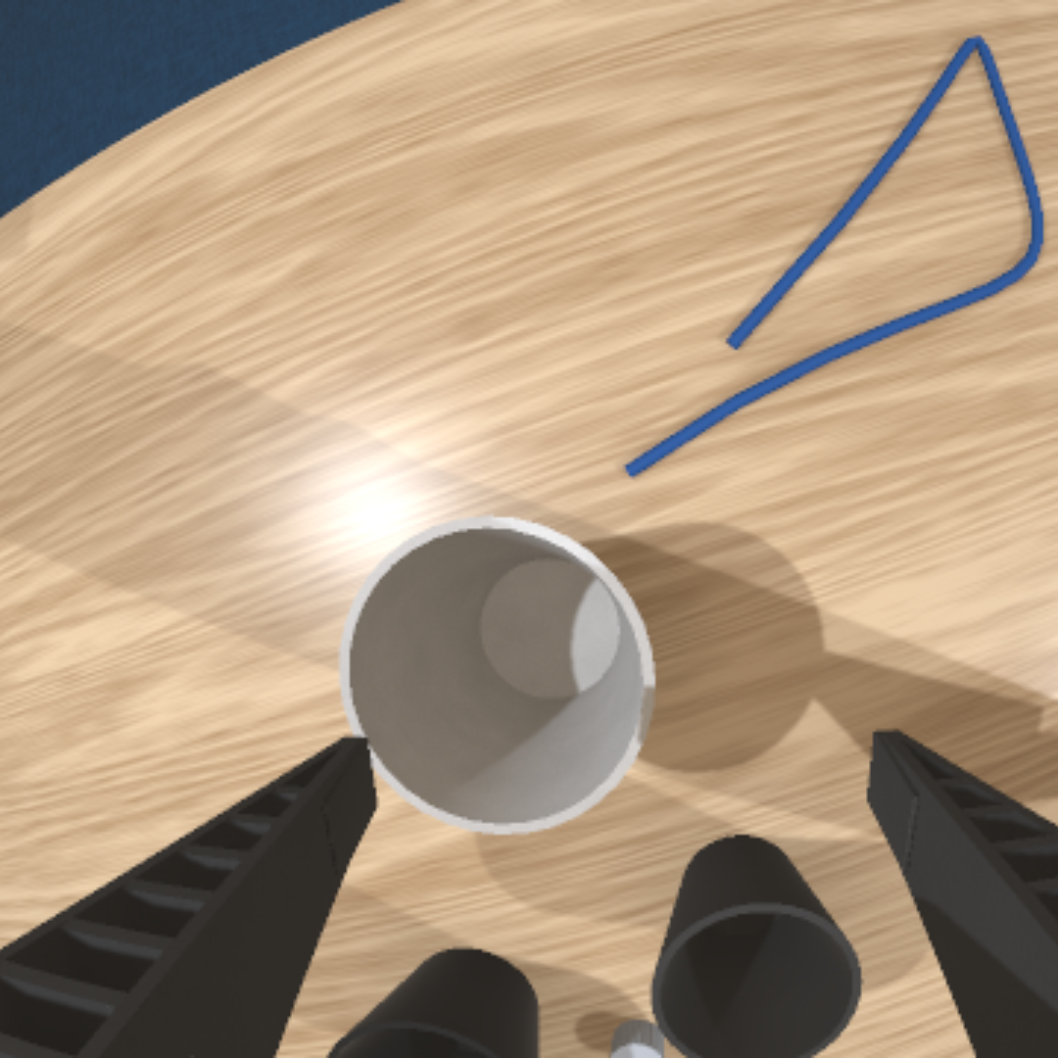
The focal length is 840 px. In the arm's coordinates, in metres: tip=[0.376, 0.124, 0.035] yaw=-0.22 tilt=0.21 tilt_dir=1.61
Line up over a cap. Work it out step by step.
Cap: at (636, 1041)
Spot straight below the gripper: (641, 680)
Error right in the picture: about -0.007 m
Error up in the picture: about -0.173 m
Picture right, in the arm's axes = (cos(yaw), sin(yaw)) = (cos(-0.22), sin(-0.22)) = (0.976, -0.218)
Picture up, in the arm's axes = (-sin(yaw), cos(yaw)) = (0.218, 0.976)
Move = error right * picture right + error up * picture up = -0.007 * (0.976, -0.218) + (-0.173) * (0.218, 0.976) = (-0.045, -0.167) m
New position = tip + move = (0.376, 0.124) + (-0.045, -0.167) = (0.331, -0.043) m
Length of the move = sqrt((-0.045)^2 + (-0.167)^2) = 0.173 m
Already lined up (within 0.02 m)? 0.173 >= 0.02, so no
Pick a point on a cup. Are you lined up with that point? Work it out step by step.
Cup: at (498, 674)
Spot straight below the gripper: (641, 680)
Error right in the picture: about -0.058 m
Error up in the picture: about -0.017 m
Picture right, in the arm's axes = (cos(yaw), sin(yaw)) = (cos(-0.22), sin(-0.22)) = (0.976, -0.218)
Picture up, in the arm's axes = (-sin(yaw), cos(yaw)) = (0.218, 0.976)
Move = error right * picture right + error up * picture up = -0.058 * (0.976, -0.218) + (-0.017) * (0.218, 0.976) = (-0.060, -0.004) m
New position = tip + move = (0.376, 0.124) + (-0.060, -0.004) = (0.316, 0.120) m
Length of the move = sqrt((-0.060)^2 + (-0.004)^2) = 0.060 m
Lined up (within 0.02 m)? 0.060 >= 0.02, so no
